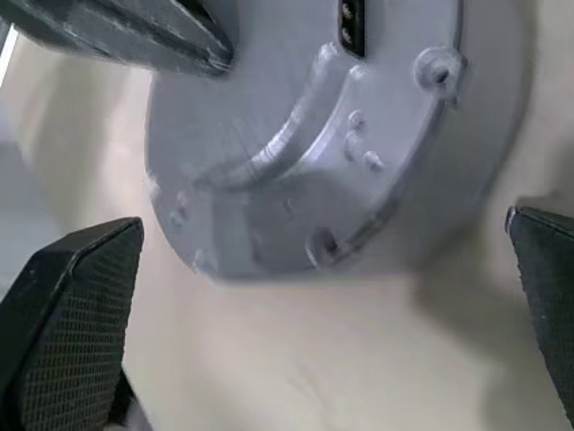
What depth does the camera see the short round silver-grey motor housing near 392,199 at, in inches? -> Maybe 3.7 in.
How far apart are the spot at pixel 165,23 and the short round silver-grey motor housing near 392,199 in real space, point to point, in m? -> Roughly 0.059 m in a straight line.
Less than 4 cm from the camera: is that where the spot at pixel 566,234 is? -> No.
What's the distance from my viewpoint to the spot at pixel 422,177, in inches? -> I'd estimate 3.7 in.
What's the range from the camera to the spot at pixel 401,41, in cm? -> Estimated at 8.9 cm.
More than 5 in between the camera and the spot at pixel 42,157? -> Yes.
